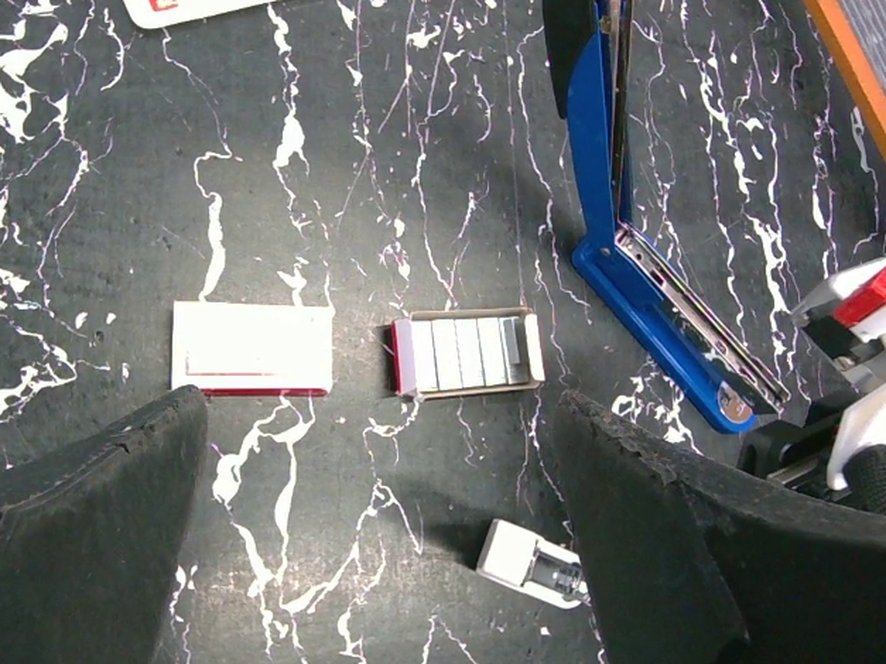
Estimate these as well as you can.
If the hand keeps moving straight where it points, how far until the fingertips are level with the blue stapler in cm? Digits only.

11.3

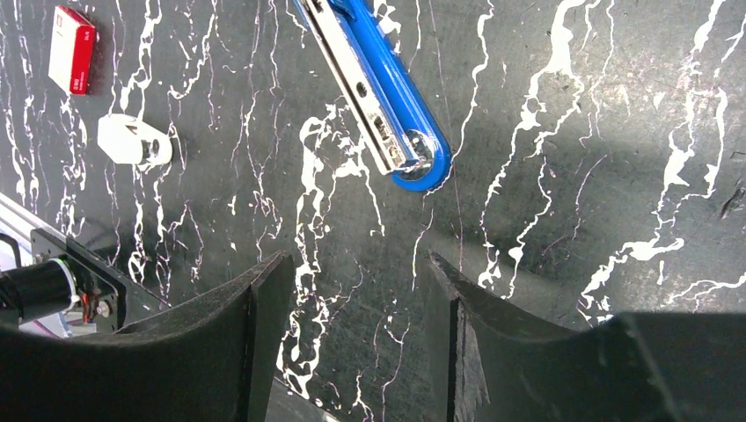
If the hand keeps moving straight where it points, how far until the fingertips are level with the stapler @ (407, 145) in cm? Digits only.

7.7

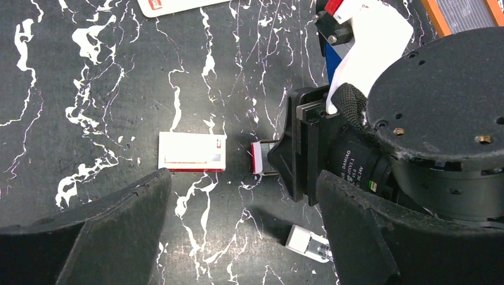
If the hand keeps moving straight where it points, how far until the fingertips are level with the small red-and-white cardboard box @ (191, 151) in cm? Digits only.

8.2

